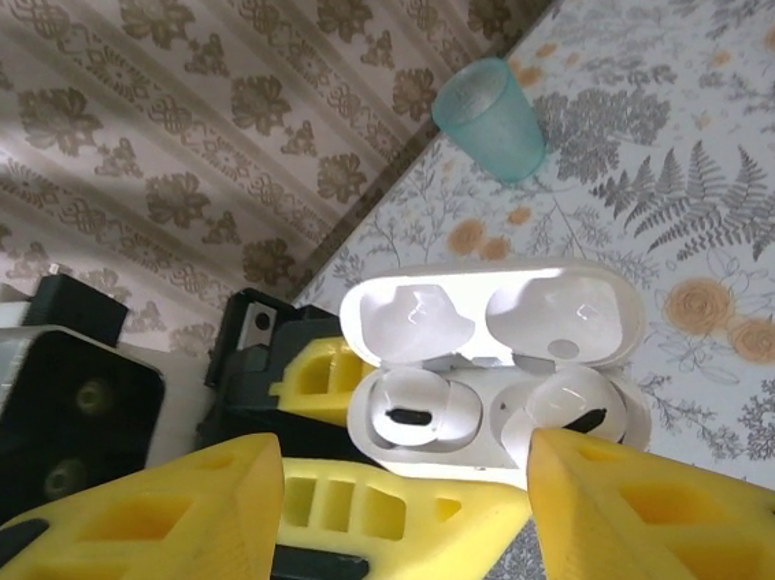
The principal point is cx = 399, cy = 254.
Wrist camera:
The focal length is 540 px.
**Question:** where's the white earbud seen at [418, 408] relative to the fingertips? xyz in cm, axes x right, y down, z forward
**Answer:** (0.2, -0.6, 0.9)

